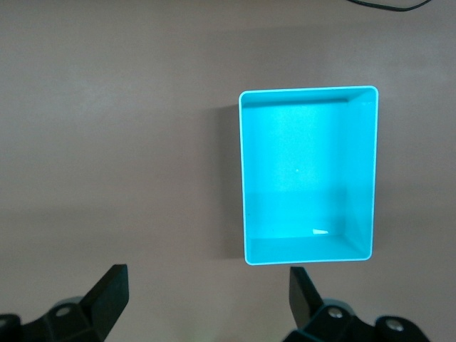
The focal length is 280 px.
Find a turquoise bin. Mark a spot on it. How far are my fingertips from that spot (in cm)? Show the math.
Where the fingertips would meet: pixel (211, 272), depth ~ 16.4 cm
Turquoise bin: pixel (309, 139), depth ~ 57.5 cm
Ahead = object depth - fingertip depth = 57.5 - 16.4 = 41.1 cm
Right of the fingertips ~ 17.7 cm
Down from the fingertips ~ -12.8 cm
Straight-line distance = sqrt(ahead**2 + right**2 + down**2) = sqrt(41.1**2 + 17.7**2 + (-12.8)**2) = 46.5 cm
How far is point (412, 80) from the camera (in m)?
0.556
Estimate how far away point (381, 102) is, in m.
0.563
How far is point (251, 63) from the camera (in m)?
0.557
